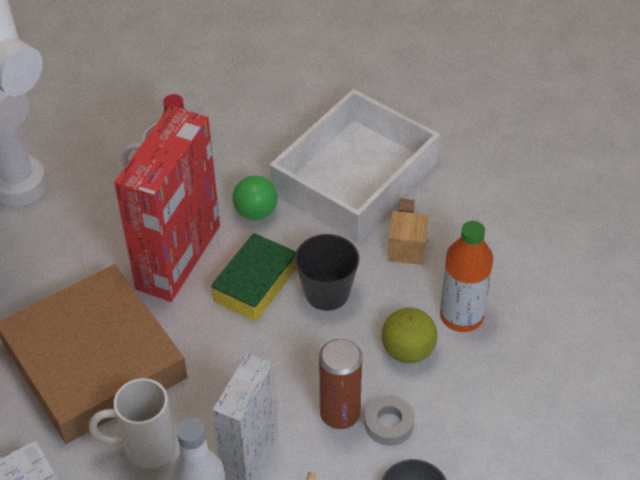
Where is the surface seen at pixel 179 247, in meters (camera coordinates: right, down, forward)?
(-0.193, 0.010, 1.681)

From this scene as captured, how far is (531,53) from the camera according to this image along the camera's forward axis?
2.050 m

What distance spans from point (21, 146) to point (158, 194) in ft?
1.071

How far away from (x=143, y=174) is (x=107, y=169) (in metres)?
0.332

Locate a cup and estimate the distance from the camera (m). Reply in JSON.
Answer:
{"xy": [327, 267], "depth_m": 1.731}

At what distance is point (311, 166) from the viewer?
1881 millimetres

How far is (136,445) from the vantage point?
1506mm

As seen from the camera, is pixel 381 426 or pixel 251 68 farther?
pixel 251 68

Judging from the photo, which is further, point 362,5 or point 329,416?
point 362,5

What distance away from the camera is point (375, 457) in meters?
1.556

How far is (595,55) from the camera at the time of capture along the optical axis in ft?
6.712

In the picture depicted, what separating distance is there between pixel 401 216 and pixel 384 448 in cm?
35.4

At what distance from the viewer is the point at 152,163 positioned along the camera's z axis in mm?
1581

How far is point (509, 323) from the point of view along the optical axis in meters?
1.690

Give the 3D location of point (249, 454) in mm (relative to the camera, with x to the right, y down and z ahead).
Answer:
(-85, 260, 1486)

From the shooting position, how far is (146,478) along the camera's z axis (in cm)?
153.9

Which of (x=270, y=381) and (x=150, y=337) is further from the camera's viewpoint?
(x=150, y=337)

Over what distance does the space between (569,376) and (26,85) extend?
79.3cm
